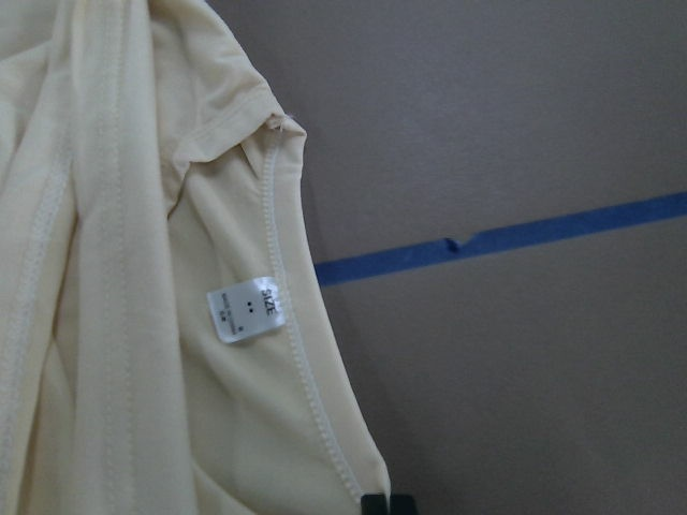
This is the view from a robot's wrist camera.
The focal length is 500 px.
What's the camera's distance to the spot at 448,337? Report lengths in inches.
7.3
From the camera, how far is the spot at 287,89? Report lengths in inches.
9.2
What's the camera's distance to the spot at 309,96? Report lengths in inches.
9.1
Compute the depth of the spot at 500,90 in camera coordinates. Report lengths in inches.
8.9
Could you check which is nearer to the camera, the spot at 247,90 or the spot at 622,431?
spot at 622,431
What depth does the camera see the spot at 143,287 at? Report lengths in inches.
7.1
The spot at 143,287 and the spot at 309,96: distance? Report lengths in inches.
4.5
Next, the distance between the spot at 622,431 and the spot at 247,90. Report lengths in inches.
7.7
